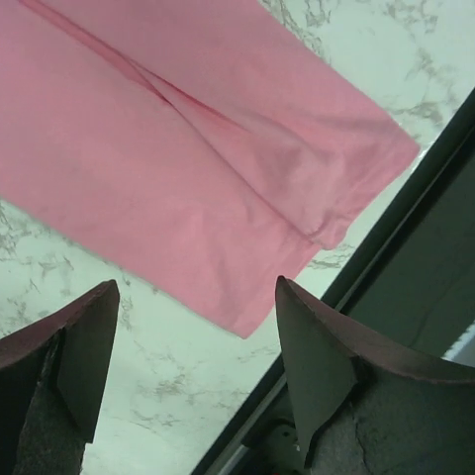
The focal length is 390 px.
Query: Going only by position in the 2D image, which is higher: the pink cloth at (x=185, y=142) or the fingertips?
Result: the pink cloth at (x=185, y=142)
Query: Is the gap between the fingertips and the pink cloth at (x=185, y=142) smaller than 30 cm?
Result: yes
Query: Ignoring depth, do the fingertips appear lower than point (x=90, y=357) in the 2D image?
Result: no
